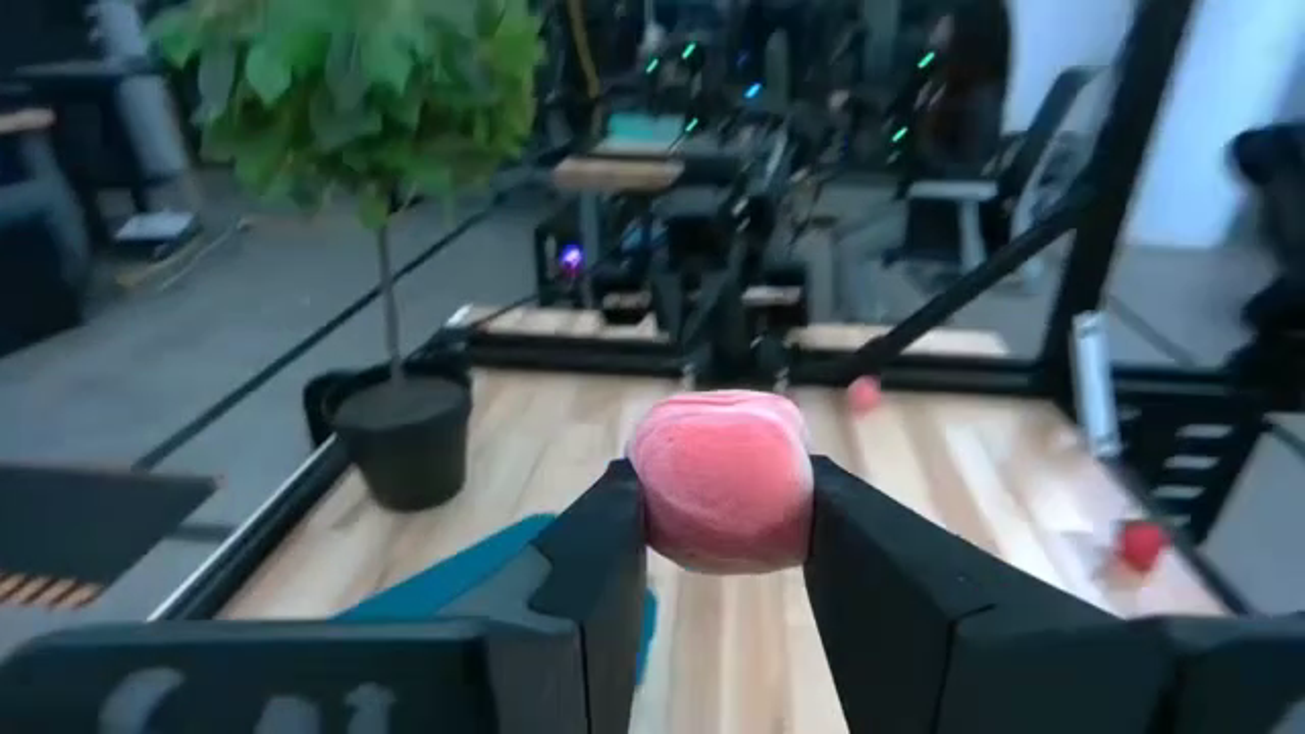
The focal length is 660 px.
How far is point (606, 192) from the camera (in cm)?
212.9
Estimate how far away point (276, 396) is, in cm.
242.0
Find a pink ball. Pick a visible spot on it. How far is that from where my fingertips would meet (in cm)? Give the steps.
Where the fingertips would meet: at (720, 489), depth ≈ 11.0 cm
Pink ball: at (718, 445), depth ≈ 9.6 cm
Ahead = object depth - fingertip depth = 9.6 - 11.0 = -1.4 cm
Right of the fingertips ≈ -0.1 cm
Down from the fingertips ≈ -0.9 cm
Distance = √(ahead² + right² + down²) = √((-1.4)² + (-0.1)² + (-0.9)²) = 1.7 cm
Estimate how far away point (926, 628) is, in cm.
6.3
